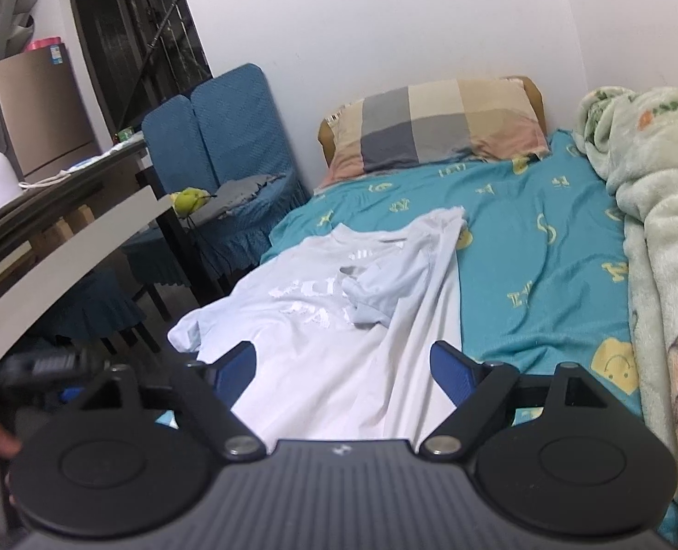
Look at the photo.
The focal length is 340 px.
### From this vantage point, how far off is the spot at pixel (356,112)? Use a full sentence.
The spot at pixel (356,112) lies at roughly 1.12 m from the camera.

### Compute the depth of the spot at pixel (81,98) in camera coordinates. Use a full sentence.
The spot at pixel (81,98) has a depth from the camera of 1.50 m.

### what depth is the spot at pixel (268,134) at
Use a full sentence.
Relative to the camera, the spot at pixel (268,134) sits at a depth of 1.39 m.

### Compute the depth of the spot at pixel (310,166) in camera coordinates. Use a full sentence.
Along the camera's viewing axis, the spot at pixel (310,166) is 1.48 m out.

### Give me the depth of the spot at pixel (153,73). Use a full sentence.
Along the camera's viewing axis, the spot at pixel (153,73) is 1.45 m out.

### What's the range from the camera to the spot at pixel (114,293)? Use a full sentence.
Seen from the camera, the spot at pixel (114,293) lies at a depth of 1.12 m.

### Given 0.61 m, is the spot at pixel (453,28) nearer the camera than that? Yes or no?
No

